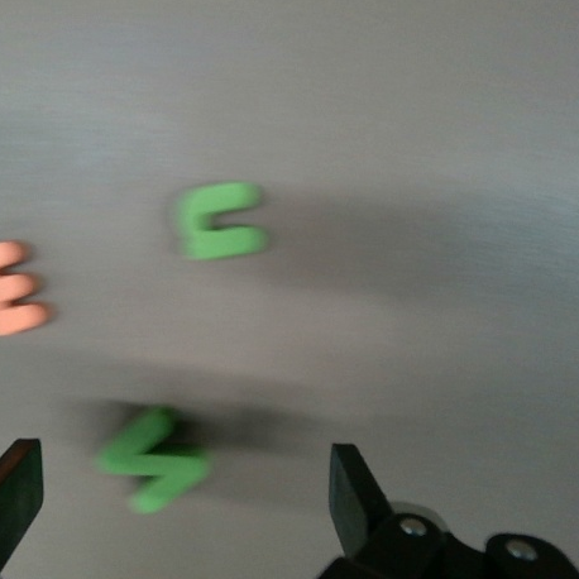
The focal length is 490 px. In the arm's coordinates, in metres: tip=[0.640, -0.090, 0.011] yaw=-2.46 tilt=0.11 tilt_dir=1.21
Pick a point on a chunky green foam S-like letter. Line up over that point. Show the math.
Chunky green foam S-like letter: at (151, 460)
Where the gripper would land: (191, 452)
Gap right in the image ≈ -0.014 m
Gap up in the image ≈ -0.003 m
Image right, in the arm's axes = (cos(yaw), sin(yaw)) = (cos(-2.46), sin(-2.46)) = (-0.777, -0.630)
Image up, in the arm's axes = (-sin(yaw), cos(yaw)) = (0.630, -0.777)
Move = gap right × image right + gap up × image up = -0.014 × (-0.777, -0.630) + (-0.003) × (0.630, -0.777) = (0.009, 0.011) m
Goal = tip + move = (0.640, -0.090) + (0.009, 0.011) = (0.649, -0.079) m
Distance to move = √(0.009² + 0.011²) = 0.014 m
Lined up already (within 0.02 m)? 0.014 < 0.02, so yes
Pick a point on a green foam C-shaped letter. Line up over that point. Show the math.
Green foam C-shaped letter: at (220, 242)
Where the gripper would land: (191, 452)
Gap right in the image ≈ 0.011 m
Gap up in the image ≈ 0.074 m
Image right, in the arm's axes = (cos(yaw), sin(yaw)) = (cos(-2.46), sin(-2.46)) = (-0.777, -0.630)
Image up, in the arm's axes = (-sin(yaw), cos(yaw)) = (0.630, -0.777)
Move = gap right × image right + gap up × image up = 0.011 × (-0.777, -0.630) + 0.074 × (0.630, -0.777) = (0.038, -0.064) m
Goal = tip + move = (0.640, -0.090) + (0.038, -0.064) = (0.678, -0.154) m
Distance to move = √(0.038² + (-0.064)²) = 0.074 m
Lined up already (within 0.02 m)? 0.074 ≥ 0.02, so no
